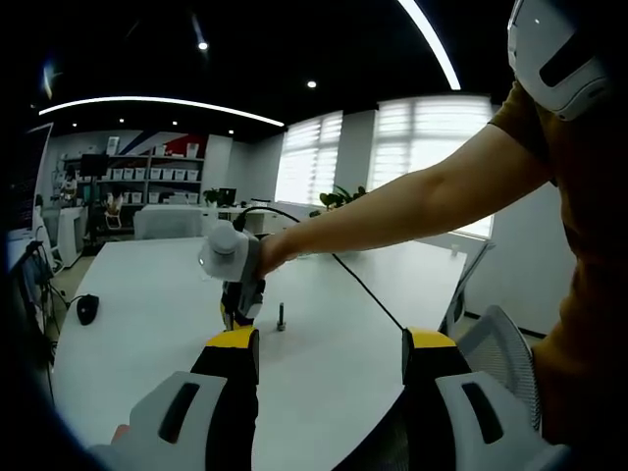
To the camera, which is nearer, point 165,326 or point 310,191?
point 165,326

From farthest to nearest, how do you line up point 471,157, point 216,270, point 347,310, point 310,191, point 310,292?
point 310,191, point 310,292, point 347,310, point 216,270, point 471,157

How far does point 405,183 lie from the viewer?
238mm

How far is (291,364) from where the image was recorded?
0.990ft

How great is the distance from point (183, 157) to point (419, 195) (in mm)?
3731

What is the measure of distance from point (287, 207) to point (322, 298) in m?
2.891

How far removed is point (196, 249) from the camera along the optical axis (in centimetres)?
84.4

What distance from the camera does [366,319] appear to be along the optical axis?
1.590 ft

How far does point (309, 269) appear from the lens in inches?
32.79

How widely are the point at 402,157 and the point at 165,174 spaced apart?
136.91 inches

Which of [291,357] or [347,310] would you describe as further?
[347,310]

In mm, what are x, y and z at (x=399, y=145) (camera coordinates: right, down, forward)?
(873, -1098, 2089)

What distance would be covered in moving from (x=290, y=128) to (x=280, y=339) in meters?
3.754

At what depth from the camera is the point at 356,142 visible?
2444 millimetres

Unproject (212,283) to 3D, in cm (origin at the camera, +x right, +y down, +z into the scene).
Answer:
(-33.2, 12.4, 54.9)

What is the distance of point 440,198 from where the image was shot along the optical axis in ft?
0.703

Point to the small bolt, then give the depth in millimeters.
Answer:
(281, 322), 397 millimeters

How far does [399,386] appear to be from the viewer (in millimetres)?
266
